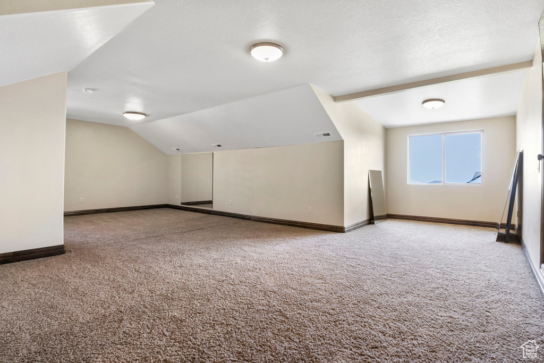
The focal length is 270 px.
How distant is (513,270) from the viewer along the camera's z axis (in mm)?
3119

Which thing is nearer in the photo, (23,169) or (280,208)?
(23,169)

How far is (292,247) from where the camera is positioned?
13.3 feet

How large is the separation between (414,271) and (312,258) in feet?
3.90

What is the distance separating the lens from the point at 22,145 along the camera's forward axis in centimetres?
336

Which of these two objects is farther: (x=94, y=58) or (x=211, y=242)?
(x=211, y=242)

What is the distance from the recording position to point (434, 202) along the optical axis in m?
6.63

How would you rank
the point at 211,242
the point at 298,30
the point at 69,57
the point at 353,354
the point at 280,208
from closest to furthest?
the point at 353,354
the point at 298,30
the point at 69,57
the point at 211,242
the point at 280,208

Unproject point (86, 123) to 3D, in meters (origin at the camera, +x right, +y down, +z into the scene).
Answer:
(-5.02, -1.58, 7.25)

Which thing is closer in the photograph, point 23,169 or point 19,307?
point 19,307

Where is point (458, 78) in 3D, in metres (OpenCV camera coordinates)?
(2.56, -1.41, 3.68)

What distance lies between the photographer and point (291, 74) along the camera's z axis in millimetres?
3811

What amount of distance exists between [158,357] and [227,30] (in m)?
2.73

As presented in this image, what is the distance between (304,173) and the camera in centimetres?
570

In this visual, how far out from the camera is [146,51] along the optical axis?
3.09m

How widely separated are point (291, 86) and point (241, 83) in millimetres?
814

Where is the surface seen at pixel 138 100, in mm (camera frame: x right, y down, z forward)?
(-2563, -1555, 5164)

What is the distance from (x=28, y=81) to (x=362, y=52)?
4144 mm

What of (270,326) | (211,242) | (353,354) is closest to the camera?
(353,354)

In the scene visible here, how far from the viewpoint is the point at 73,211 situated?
7.04 meters

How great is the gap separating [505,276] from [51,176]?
566 centimetres

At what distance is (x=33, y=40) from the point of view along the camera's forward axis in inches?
93.5

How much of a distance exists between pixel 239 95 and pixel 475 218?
19.4 feet
